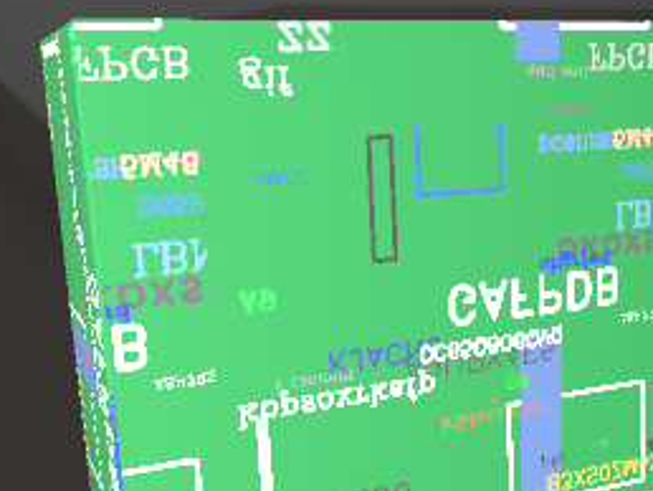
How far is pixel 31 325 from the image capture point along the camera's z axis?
0.361m

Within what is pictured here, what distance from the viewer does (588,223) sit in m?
0.236

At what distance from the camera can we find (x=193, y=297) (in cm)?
20.8

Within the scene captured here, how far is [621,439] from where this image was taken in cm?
24.7
